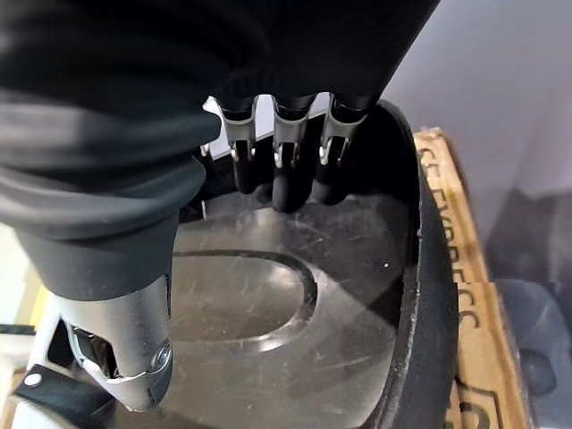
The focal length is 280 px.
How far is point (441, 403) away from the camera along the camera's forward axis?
0.081 metres

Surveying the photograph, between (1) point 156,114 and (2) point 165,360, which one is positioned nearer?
(1) point 156,114

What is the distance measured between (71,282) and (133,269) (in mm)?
16

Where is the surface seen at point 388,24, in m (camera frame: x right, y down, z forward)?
(0.028, -0.050, 0.069)

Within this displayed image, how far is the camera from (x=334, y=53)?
0.076 meters

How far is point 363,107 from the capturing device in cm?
10.7

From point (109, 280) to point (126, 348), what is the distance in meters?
0.021

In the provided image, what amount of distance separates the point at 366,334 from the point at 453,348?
0.150 feet

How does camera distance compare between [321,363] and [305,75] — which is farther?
[321,363]

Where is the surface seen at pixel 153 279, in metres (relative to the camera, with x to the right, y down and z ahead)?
(-0.027, 0.012, 0.065)

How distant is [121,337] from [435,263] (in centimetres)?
9.4

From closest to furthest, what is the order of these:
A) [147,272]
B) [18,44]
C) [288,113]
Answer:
1. [18,44]
2. [147,272]
3. [288,113]

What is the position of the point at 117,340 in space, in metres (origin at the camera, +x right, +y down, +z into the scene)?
(-0.037, 0.027, 0.068)

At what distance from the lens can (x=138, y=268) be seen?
0.201 ft

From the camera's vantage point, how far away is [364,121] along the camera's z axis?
12.2cm

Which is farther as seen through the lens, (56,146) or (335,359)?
(335,359)

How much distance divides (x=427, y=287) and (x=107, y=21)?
0.098 metres

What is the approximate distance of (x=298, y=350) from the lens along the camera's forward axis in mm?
148

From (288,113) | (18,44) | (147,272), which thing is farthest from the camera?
(288,113)

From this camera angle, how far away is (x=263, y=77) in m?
0.078

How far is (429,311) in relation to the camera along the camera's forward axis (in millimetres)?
85

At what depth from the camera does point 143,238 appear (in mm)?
59
